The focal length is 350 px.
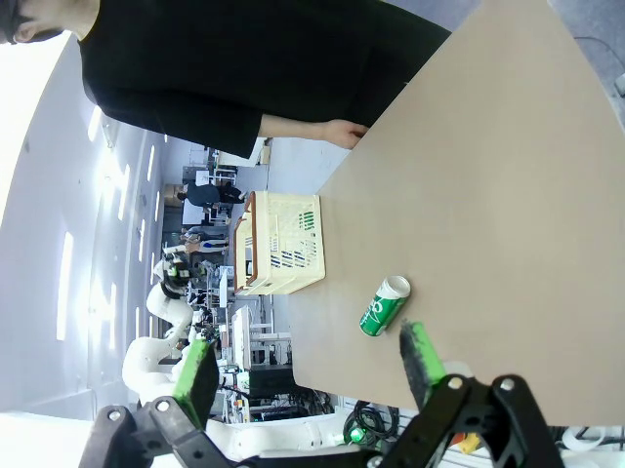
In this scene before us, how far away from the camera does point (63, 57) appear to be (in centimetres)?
251.1

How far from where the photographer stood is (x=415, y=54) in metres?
0.692

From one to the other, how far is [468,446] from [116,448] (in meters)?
0.619

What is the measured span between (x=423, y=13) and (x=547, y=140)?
178.6 cm

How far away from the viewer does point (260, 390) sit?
3165mm

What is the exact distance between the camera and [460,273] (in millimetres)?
493

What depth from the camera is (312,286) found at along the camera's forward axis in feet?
3.537

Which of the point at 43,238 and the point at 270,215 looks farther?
the point at 43,238

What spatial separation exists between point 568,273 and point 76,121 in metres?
4.065

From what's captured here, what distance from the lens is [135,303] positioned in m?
4.621

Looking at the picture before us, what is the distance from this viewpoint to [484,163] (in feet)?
1.468

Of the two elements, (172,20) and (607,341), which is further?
(172,20)

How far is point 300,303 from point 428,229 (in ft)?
2.284

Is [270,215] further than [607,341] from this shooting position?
Yes

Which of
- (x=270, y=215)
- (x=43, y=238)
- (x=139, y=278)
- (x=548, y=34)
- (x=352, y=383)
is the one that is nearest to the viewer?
(x=548, y=34)

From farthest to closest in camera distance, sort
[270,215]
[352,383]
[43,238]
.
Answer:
[43,238] > [270,215] > [352,383]

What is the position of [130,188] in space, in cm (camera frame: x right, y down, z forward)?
(-264.9, -75.8, 462.6)

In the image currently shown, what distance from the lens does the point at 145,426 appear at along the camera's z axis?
0.086 metres

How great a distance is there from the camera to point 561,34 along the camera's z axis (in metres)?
0.299

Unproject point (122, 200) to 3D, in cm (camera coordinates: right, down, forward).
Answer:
(-253.6, -54.0, 422.2)

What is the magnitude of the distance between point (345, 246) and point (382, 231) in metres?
0.175

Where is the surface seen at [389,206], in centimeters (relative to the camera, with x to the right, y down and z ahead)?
(15.0, -6.9, 68.6)

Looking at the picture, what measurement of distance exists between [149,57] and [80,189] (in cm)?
342.8
